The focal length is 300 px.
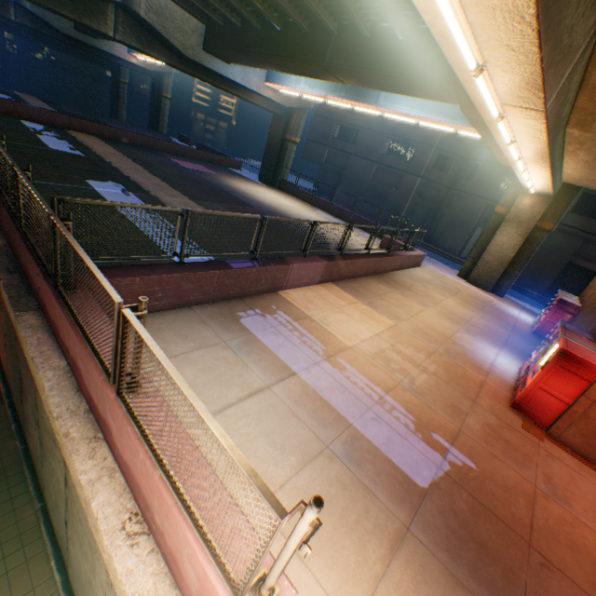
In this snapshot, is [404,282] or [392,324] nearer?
[392,324]

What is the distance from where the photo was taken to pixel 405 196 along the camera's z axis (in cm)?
3266

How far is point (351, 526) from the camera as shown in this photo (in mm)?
3982

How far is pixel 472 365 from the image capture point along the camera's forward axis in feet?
30.7

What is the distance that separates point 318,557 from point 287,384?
9.23ft

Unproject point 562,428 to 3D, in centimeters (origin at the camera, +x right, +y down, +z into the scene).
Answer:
(634, 313, 713)

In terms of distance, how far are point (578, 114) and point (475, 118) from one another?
10.3ft

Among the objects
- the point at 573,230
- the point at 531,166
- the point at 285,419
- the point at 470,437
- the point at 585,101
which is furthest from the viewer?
the point at 573,230

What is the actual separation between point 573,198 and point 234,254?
19247mm

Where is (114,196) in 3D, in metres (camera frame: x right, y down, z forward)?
(-7.69, -4.23, 12.46)

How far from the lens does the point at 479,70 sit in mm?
5047

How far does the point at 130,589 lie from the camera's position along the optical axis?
9.20 ft

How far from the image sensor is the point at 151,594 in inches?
111

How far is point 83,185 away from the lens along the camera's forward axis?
12.5 m

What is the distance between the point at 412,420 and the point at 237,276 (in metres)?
5.34

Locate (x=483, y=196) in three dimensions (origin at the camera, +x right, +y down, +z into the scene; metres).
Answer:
(17.49, -9.51, 28.05)

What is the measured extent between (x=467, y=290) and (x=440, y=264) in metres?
6.35

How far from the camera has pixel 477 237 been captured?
103ft

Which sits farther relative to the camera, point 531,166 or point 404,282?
point 404,282

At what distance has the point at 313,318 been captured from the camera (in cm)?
874

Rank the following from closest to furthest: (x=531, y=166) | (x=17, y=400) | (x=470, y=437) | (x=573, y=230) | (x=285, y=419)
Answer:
(x=285, y=419), (x=470, y=437), (x=17, y=400), (x=531, y=166), (x=573, y=230)

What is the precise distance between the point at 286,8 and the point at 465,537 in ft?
59.8

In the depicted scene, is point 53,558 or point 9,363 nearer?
point 53,558
